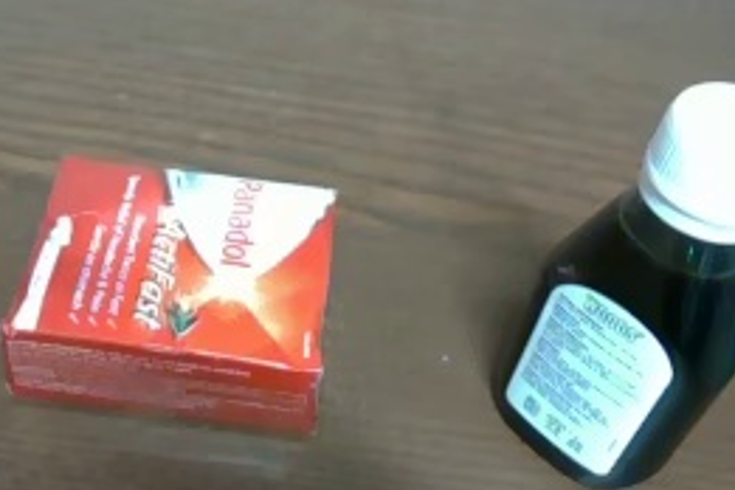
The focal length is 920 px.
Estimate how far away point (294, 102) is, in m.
0.36
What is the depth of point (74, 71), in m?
0.36
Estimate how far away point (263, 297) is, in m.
0.25
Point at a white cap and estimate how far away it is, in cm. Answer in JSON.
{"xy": [730, 156], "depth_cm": 18.3}
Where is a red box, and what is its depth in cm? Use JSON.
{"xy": [167, 322], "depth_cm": 24.2}
